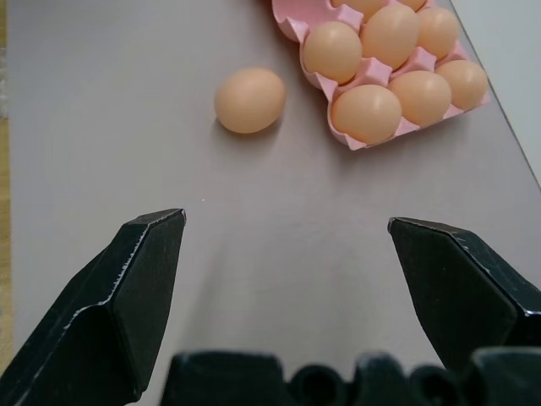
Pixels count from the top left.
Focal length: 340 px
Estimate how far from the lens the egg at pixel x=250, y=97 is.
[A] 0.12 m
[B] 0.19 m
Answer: [B] 0.19 m
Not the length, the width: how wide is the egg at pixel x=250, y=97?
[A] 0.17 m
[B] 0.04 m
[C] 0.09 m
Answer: [B] 0.04 m
